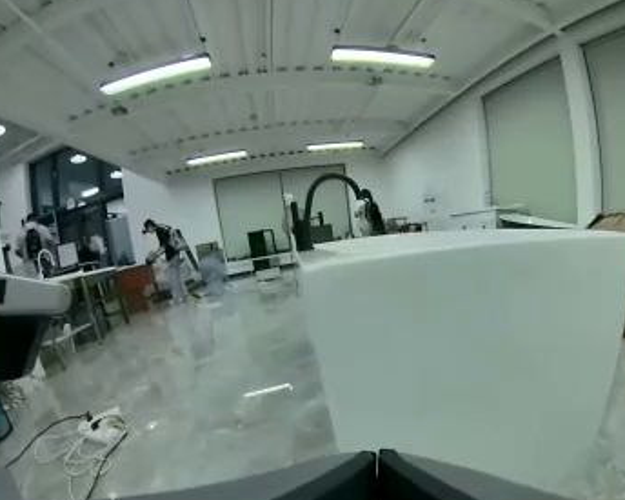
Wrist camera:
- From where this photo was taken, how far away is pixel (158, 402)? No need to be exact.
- From the viewpoint of this photo, pixel (158, 402) is 1.19 m away.
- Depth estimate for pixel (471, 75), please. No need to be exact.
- Pixel (471, 75) appears at a camera distance of 3.41 m.
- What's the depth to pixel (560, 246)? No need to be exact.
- The picture puts pixel (560, 246) at a depth of 0.33 m.
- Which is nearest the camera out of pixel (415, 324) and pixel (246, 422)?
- Of pixel (246, 422) and pixel (415, 324), the one nearer the lens is pixel (415, 324).
